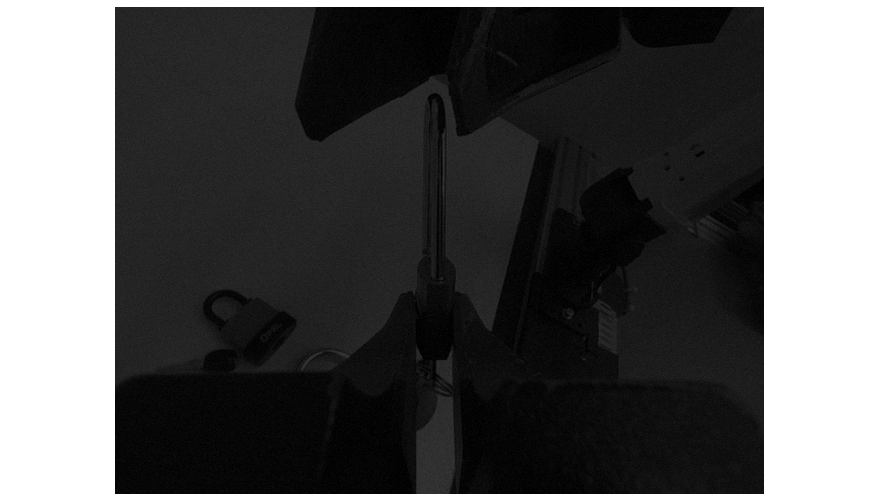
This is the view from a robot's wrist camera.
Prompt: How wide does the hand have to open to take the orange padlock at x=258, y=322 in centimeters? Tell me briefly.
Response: The orange padlock at x=258, y=322: about 4.1 cm.

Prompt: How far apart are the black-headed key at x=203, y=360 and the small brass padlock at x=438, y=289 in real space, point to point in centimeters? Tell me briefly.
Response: Estimated: 27.3 cm.

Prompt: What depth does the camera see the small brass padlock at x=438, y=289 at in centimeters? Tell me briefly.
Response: Roughly 12.5 cm from the viewpoint.

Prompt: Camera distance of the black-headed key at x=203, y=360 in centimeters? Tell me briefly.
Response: 31.1 cm or so.

